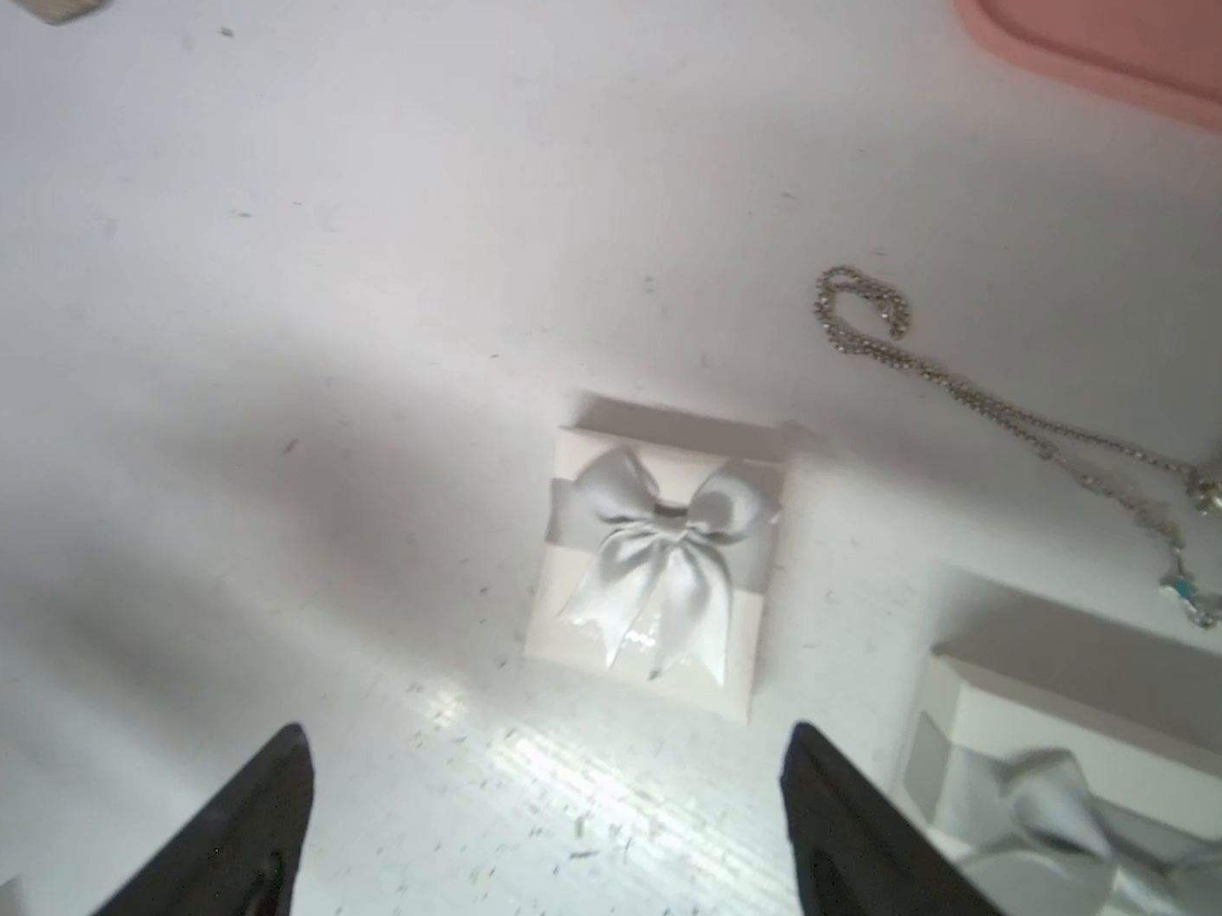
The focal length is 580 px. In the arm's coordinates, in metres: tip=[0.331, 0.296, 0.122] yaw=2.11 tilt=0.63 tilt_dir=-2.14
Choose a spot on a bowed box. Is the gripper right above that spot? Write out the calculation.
Bowed box: pixel (657, 566)
Spot straight below the gripper: (642, 625)
Gap right in the picture ≈ 0.004 m
Gap up in the picture ≈ 0.017 m
Picture right, in the arm's axes = (cos(yaw), sin(yaw)) = (cos(2.11), sin(2.11)) = (-0.513, 0.858)
Picture up, in the arm's axes = (-sin(yaw), cos(yaw)) = (-0.858, -0.513)
Move = gap right × picture right + gap up × picture up = 0.004 × (-0.513, 0.858) + 0.017 × (-0.858, -0.513) = (-0.017, -0.005) m
New position = tip + move = (0.331, 0.296) + (-0.017, -0.005) = (0.314, 0.291) m
Distance to move = √((-0.017)² + (-0.005)²) = 0.018 m
Lined up (within 0.02 m)? 0.018 < 0.02, so yes
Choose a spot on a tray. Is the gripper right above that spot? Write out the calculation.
Tray: pixel (1201, 30)
Spot straight below the gripper: (642, 625)
Gap right in the picture ≈ 0.154 m
Gap up in the picture ≈ 0.160 m
Picture right, in the arm's axes = (cos(yaw), sin(yaw)) = (cos(2.11), sin(2.11)) = (-0.513, 0.858)
Picture up, in the arm's axes = (-sin(yaw), cos(yaw)) = (-0.858, -0.513)
Move = gap right × picture right + gap up × picture up = 0.154 × (-0.513, 0.858) + 0.160 × (-0.858, -0.513) = (-0.216, 0.050) m
New position = tip + move = (0.331, 0.296) + (-0.216, 0.050) = (0.115, 0.346) m
Distance to move = √((-0.216)² + 0.050²) = 0.222 m
Lined up (within 0.02 m)? 0.222 ≥ 0.02, so no
